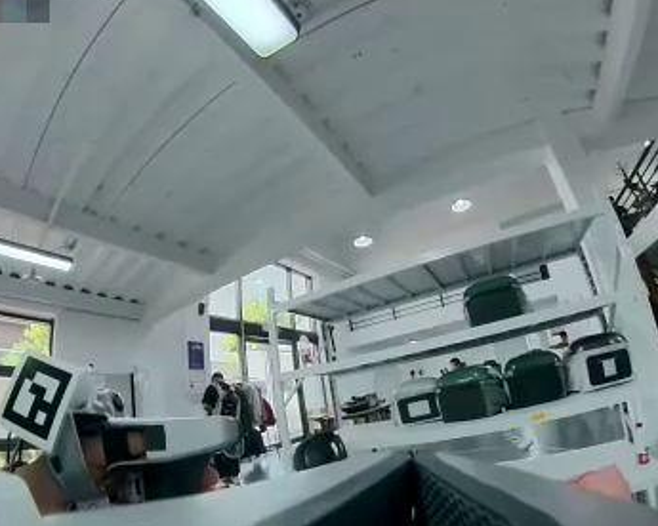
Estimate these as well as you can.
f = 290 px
- how far is it pixel (176, 191) to pixel (441, 279)
[m] Digits only.
= 2.07
- Which is closest to the camera between pixel (441, 279) and pixel (267, 368)?
= pixel (441, 279)
- Estimate the distance from the camera to pixel (399, 429). [m] Digits only.
= 1.29
